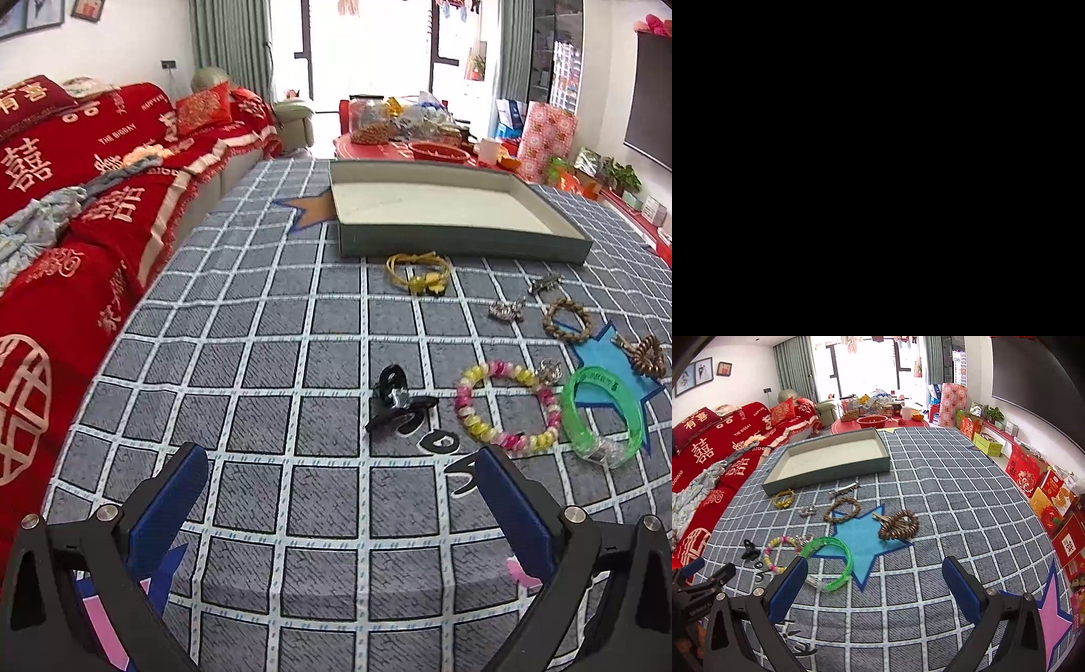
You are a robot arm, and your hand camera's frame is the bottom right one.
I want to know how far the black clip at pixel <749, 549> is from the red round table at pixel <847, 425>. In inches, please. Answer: The distance is about 46.0 in.
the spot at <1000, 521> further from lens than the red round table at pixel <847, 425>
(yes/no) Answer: no
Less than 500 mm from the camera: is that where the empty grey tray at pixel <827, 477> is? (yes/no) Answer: yes
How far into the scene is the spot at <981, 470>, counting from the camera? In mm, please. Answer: The camera is 330 mm from the spot at <981, 470>.
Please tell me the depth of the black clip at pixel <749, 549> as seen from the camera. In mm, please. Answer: About 196 mm.
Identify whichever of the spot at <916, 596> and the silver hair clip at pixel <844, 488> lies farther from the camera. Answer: It would be the silver hair clip at pixel <844, 488>.
